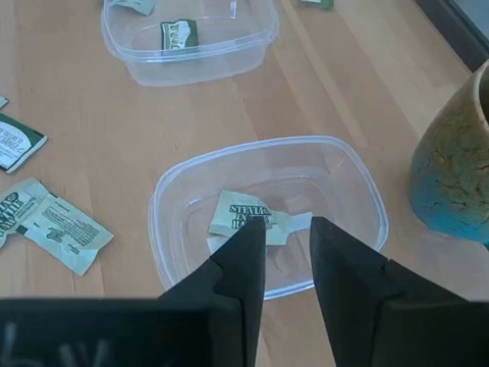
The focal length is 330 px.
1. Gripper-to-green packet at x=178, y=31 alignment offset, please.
Left by 8.7 cm, up by 8.1 cm
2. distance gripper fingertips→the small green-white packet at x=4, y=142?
Approx. 26.7 cm
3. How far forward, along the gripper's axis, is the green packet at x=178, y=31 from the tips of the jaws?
Approx. 26.3 cm
